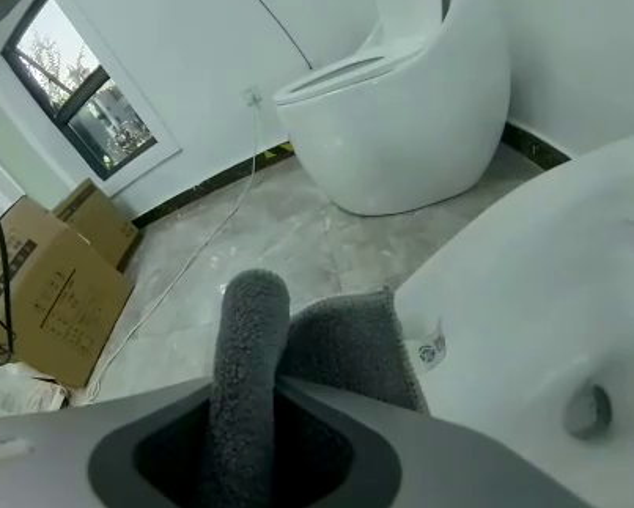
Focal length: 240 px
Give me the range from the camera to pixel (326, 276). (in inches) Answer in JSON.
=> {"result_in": 26.7}
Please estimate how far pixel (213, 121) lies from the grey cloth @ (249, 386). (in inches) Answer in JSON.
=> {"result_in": 55.6}
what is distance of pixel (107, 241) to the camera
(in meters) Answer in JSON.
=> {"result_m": 1.030}
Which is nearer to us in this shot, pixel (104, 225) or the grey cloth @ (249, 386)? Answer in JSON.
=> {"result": "grey cloth @ (249, 386)"}
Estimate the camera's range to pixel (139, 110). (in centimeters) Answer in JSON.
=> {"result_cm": 97.0}
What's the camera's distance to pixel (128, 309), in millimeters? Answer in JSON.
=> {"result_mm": 842}
